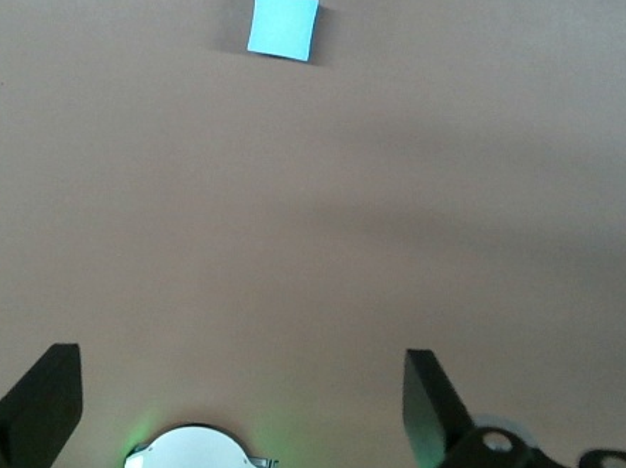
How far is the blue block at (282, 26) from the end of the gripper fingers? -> 16.5in
